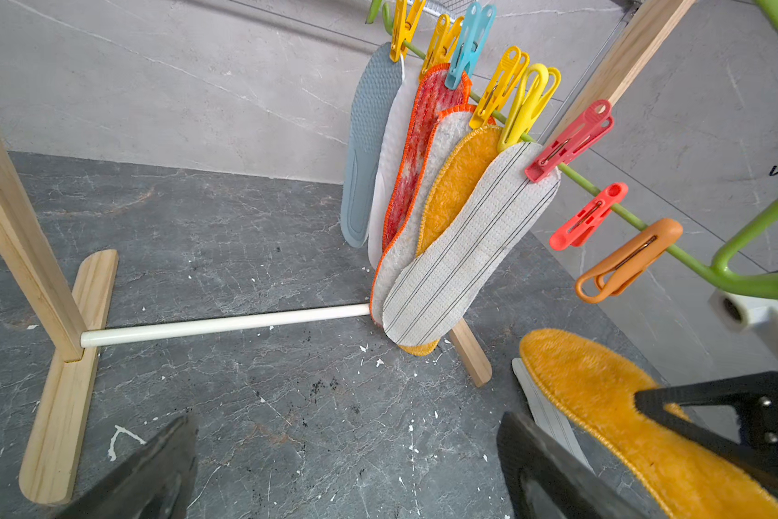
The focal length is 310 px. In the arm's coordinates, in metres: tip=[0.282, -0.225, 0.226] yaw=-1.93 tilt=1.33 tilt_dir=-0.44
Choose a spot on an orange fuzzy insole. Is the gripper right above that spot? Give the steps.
Orange fuzzy insole: pixel (593, 371)
Where the gripper would land: below the image
Gap right in the image ≈ 0.240 m
Gap up in the image ≈ 0.102 m
Image right, in the arm's axes = (cos(yaw), sin(yaw)) = (cos(-1.93), sin(-1.93)) = (-0.352, -0.936)
Image up, in the arm's axes = (-sin(yaw), cos(yaw)) = (0.936, -0.352)
Move = gap right · image right + gap up · image up = 0.240 · (-0.352, -0.936) + 0.102 · (0.936, -0.352) = (0.011, -0.261) m
New position = tip + move = (0.282, -0.225) + (0.011, -0.261) = (0.293, -0.486) m
Length of the move = √(0.011² + (-0.261)²) = 0.261 m
Lined up (within 0.02 m)? 0.261 ≥ 0.02, so no
